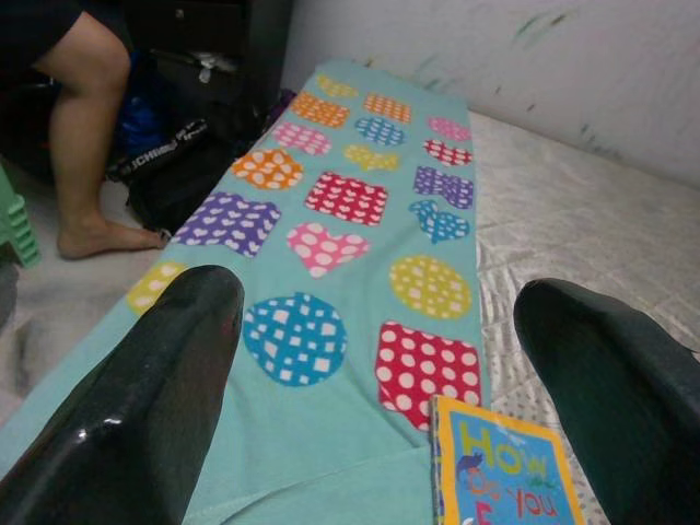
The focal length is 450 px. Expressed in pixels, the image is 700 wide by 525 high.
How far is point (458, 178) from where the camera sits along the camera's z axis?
99.8 centimetres

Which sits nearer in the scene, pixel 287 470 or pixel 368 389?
pixel 287 470

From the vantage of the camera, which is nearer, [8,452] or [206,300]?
[206,300]

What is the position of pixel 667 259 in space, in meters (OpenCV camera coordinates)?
(0.696, -0.004, 0.995)

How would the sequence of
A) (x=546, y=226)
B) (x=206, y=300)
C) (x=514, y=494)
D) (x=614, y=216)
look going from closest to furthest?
(x=206, y=300), (x=514, y=494), (x=546, y=226), (x=614, y=216)

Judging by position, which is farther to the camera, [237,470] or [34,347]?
[34,347]

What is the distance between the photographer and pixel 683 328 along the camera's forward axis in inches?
31.16

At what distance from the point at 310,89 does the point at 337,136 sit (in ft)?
0.754

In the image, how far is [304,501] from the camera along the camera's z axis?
38.7 centimetres

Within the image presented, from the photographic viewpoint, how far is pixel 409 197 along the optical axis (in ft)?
2.849

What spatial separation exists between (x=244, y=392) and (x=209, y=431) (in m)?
0.393

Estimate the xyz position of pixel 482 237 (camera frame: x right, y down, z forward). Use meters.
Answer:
(0.240, -0.044, 0.842)

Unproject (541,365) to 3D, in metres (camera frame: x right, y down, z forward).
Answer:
(0.039, 0.022, 0.095)

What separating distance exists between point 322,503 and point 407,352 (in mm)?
221

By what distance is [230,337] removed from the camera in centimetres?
9.3

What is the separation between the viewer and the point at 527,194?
105.5 cm

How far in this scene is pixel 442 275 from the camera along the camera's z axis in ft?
2.334

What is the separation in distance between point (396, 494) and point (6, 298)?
0.939 m

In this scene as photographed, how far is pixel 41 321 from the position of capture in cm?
91.3

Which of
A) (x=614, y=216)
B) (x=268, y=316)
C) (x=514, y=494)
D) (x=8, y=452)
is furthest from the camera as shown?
(x=614, y=216)

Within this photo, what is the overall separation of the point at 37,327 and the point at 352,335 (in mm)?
731

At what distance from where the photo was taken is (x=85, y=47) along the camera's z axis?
0.827 meters
